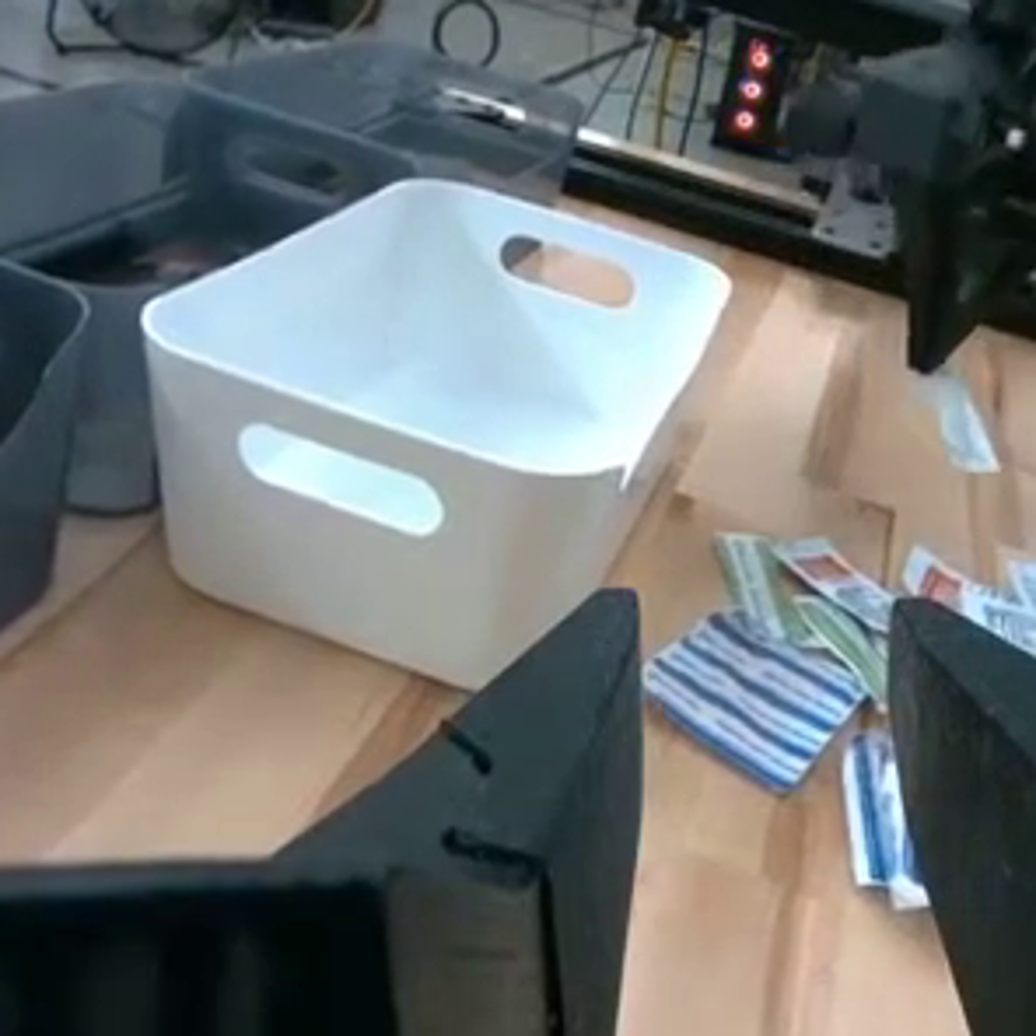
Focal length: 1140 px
> open gripper how much for the long blue-striped packet near column 754, row 694?
A: 6 centimetres
B: 4 centimetres
A
> How far off is the long blue-striped packet near column 754, row 694 from whoever took this picture?
A: 18 centimetres
B: 36 centimetres
B
